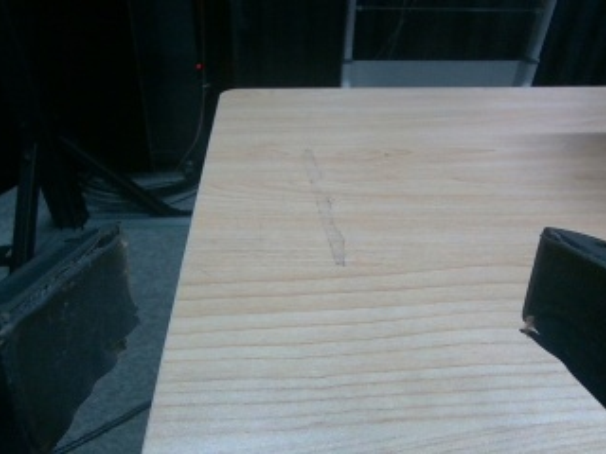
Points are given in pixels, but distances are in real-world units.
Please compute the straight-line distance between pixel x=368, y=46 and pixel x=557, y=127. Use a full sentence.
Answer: The segment joining pixel x=368, y=46 and pixel x=557, y=127 has a length of 871 mm.
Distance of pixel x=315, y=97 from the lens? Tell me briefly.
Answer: The camera depth at pixel x=315, y=97 is 471 mm.
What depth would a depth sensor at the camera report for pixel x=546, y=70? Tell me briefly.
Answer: The camera is separated from pixel x=546, y=70 by 1333 mm.
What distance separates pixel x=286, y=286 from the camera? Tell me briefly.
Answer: Along the camera's viewing axis, pixel x=286, y=286 is 231 mm out.
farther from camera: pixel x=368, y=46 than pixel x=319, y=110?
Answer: yes
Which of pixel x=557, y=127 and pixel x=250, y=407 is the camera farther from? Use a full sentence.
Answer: Depth comparison of pixel x=557, y=127 and pixel x=250, y=407: the farther is pixel x=557, y=127.
